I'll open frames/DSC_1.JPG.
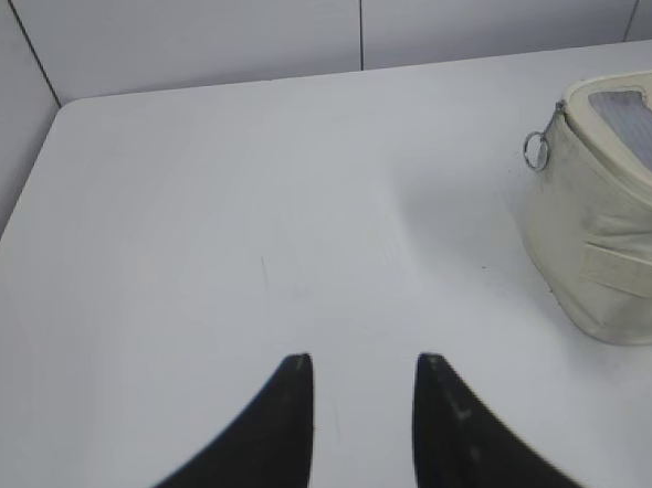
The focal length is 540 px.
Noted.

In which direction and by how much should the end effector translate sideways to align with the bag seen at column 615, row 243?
Right: 0.162 m.

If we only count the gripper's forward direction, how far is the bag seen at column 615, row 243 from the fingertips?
Around 0.223 m.

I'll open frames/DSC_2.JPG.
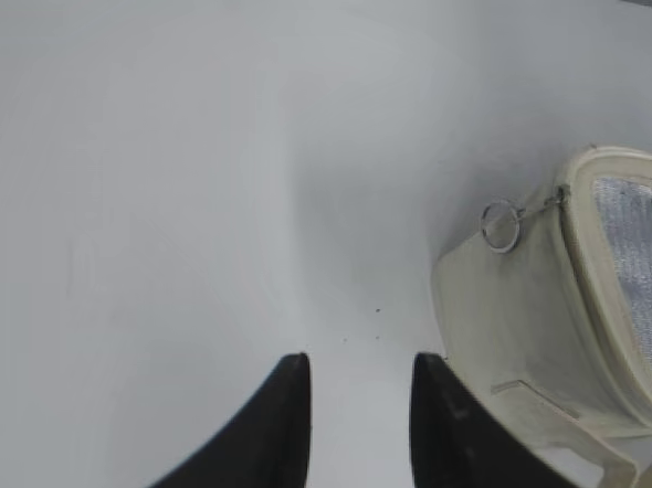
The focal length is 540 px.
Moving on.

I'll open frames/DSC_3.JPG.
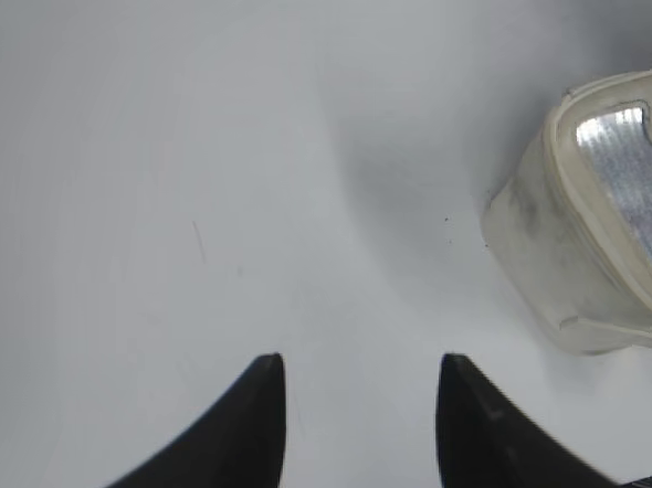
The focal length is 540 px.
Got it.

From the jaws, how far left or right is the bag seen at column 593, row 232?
Right: 0.120 m.

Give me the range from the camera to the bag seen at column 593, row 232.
Around 0.277 m.

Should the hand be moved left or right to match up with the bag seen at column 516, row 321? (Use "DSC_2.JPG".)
Right.

